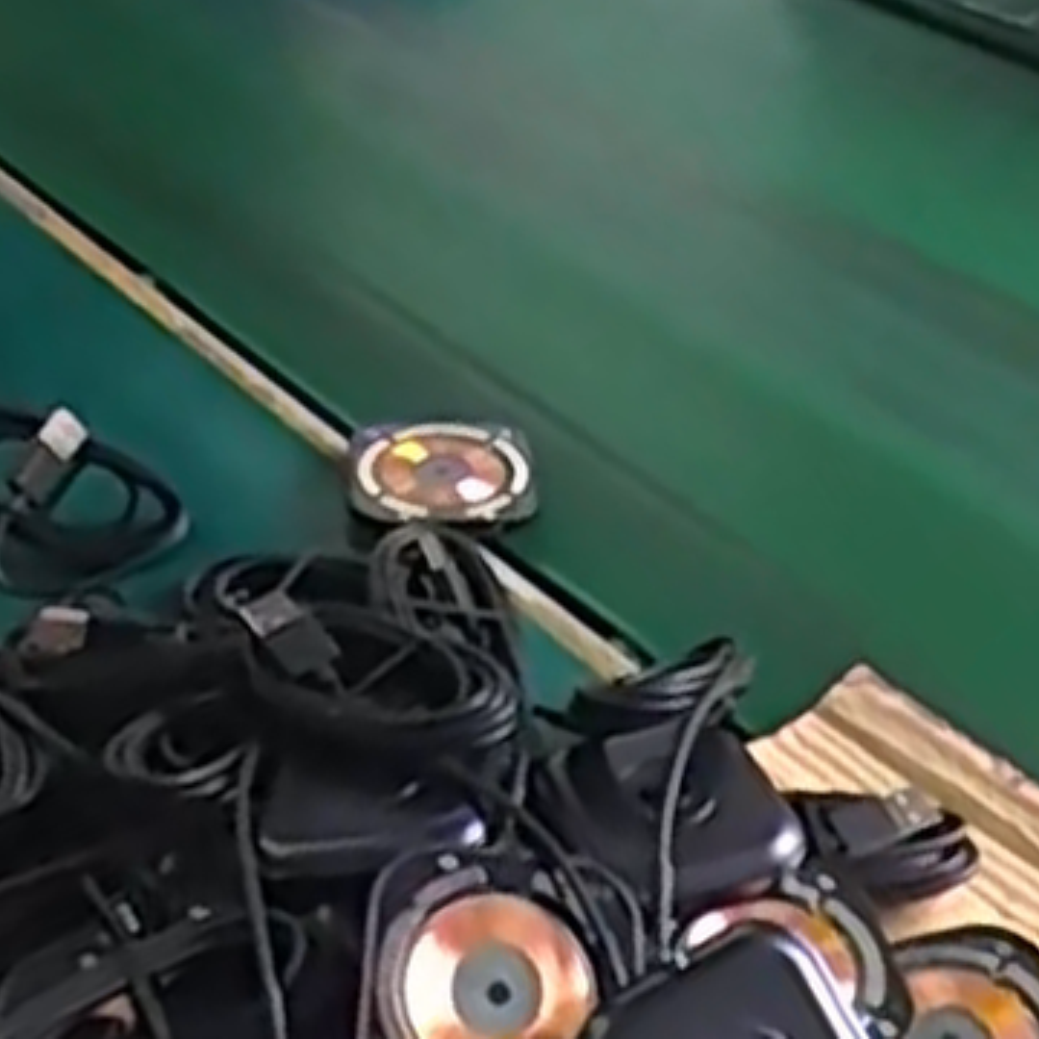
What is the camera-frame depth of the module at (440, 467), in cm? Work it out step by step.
Opposite edges: (346, 474), (534, 474)
Actual span across the line of sight ~ 6.0 cm
Span in pixels = 534 - 346 = 188 px
Focal length ~ 1860 px
Distance = focal length * actual span / span in pixels = 1860 * 6.0 / 188 = 59.4 cm
